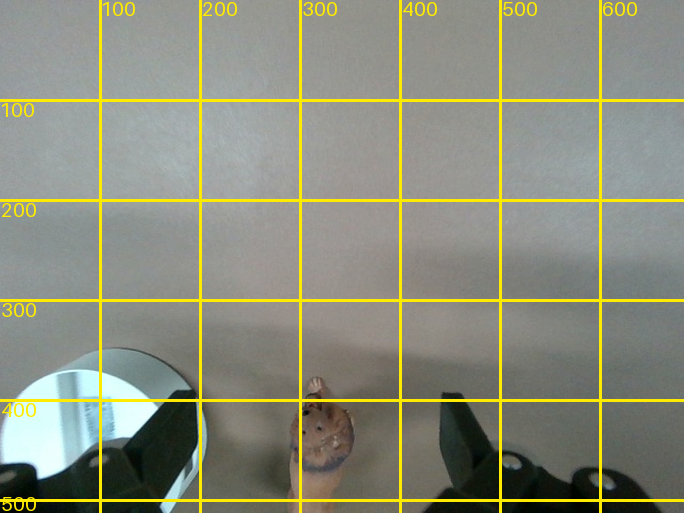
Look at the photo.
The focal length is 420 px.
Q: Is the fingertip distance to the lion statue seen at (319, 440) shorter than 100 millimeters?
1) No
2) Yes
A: 2
